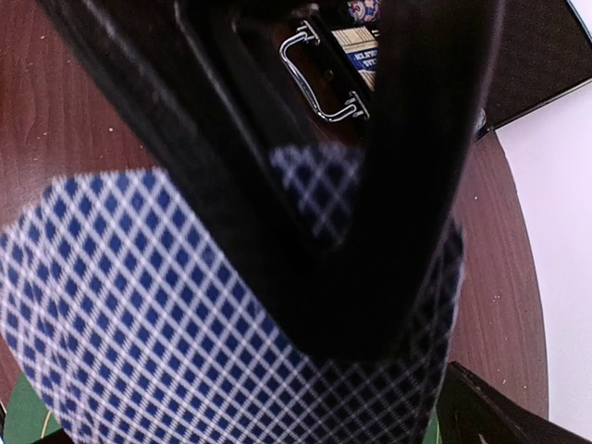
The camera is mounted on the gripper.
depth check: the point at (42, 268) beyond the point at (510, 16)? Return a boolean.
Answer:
false
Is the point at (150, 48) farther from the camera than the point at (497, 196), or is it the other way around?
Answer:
the point at (497, 196)
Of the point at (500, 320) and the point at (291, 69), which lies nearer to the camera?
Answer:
the point at (291, 69)
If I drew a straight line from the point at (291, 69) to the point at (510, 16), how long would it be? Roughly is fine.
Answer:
13 in
